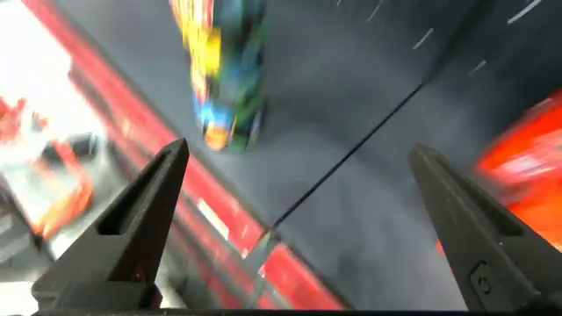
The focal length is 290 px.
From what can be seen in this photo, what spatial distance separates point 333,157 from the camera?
30.3cm

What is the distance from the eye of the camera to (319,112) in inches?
13.30

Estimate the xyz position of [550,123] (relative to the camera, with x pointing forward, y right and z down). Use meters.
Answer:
(0.256, 0.243, -0.030)

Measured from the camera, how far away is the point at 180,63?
36.6 centimetres

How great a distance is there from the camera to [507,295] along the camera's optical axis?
68mm

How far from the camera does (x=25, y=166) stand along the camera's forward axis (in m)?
1.16

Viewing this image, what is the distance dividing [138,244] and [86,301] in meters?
0.02

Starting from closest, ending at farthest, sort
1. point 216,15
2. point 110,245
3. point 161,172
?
1. point 110,245
2. point 161,172
3. point 216,15

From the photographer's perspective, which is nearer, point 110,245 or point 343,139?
point 110,245

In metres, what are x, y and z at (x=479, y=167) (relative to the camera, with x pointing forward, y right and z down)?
(0.314, 0.220, 0.011)

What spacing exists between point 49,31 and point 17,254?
0.30 meters

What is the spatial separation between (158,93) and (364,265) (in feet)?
0.94

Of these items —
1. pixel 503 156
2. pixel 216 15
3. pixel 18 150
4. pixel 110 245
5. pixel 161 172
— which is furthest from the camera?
pixel 18 150

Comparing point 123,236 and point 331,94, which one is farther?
point 331,94

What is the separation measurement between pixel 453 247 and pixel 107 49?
0.43 metres

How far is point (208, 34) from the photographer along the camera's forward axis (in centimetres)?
17.3

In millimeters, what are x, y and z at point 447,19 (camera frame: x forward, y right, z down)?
(325, 191, -156)

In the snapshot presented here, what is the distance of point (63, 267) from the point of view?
0.07 m

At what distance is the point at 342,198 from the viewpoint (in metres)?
0.28

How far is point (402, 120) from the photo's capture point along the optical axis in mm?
341

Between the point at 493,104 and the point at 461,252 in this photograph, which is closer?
the point at 461,252

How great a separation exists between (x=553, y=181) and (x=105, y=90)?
0.44 m

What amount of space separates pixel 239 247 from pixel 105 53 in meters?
0.30
